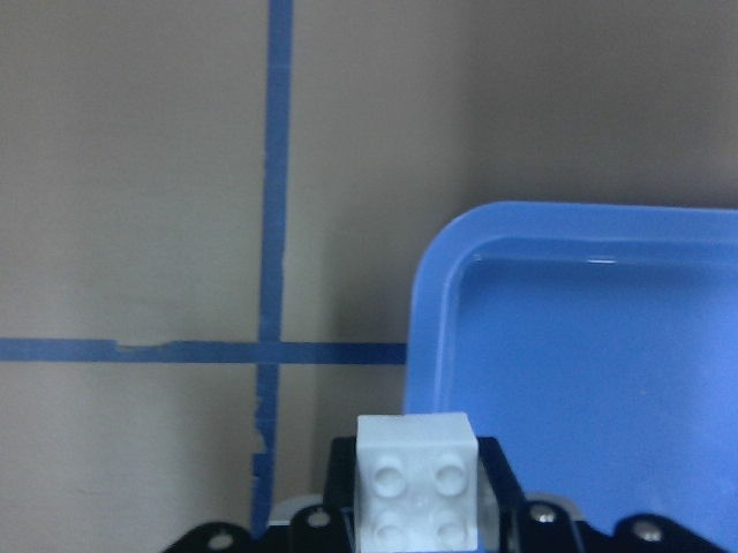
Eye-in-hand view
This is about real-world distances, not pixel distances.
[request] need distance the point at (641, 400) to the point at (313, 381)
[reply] 15.4 cm.
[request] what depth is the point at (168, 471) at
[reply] 23.8 cm.
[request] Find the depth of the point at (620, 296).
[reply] 24.4 cm.
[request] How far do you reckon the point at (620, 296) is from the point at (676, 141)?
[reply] 7.4 cm.
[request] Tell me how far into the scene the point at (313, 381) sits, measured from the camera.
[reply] 23.8 cm.
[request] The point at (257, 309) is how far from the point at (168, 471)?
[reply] 8.3 cm.
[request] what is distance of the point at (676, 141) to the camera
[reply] 23.9 cm.
